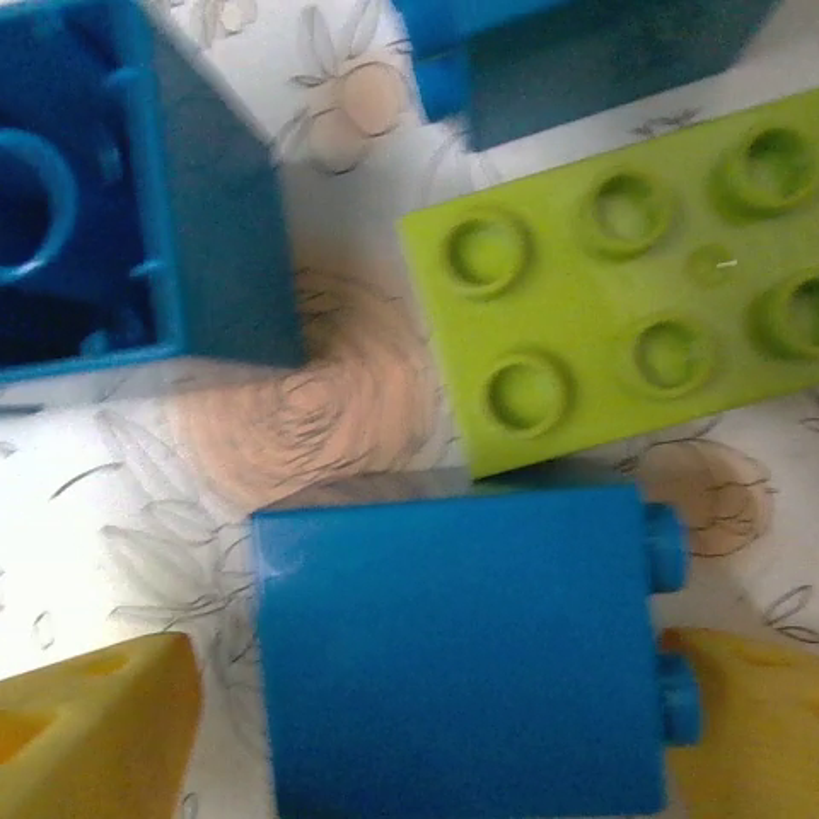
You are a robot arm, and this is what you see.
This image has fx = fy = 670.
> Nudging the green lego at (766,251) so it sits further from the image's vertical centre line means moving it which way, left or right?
right
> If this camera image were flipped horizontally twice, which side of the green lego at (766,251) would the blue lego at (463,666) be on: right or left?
left
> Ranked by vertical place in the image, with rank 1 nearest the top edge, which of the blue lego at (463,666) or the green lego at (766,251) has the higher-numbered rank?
the blue lego
